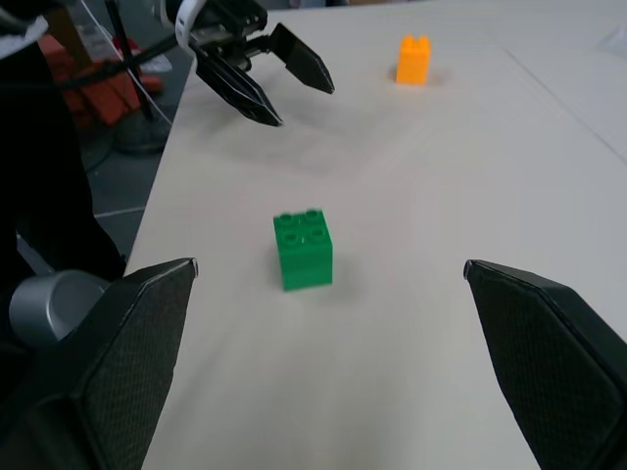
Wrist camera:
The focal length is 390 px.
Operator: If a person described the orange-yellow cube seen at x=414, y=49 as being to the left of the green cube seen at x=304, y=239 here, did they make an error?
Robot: yes
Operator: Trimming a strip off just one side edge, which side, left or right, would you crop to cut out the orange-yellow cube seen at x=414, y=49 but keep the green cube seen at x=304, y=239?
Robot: right
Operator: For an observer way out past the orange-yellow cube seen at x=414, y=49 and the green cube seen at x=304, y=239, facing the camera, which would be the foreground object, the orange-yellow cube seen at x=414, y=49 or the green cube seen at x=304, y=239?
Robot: the orange-yellow cube
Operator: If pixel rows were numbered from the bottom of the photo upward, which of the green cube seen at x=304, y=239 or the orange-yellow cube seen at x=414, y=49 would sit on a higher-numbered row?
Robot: the orange-yellow cube
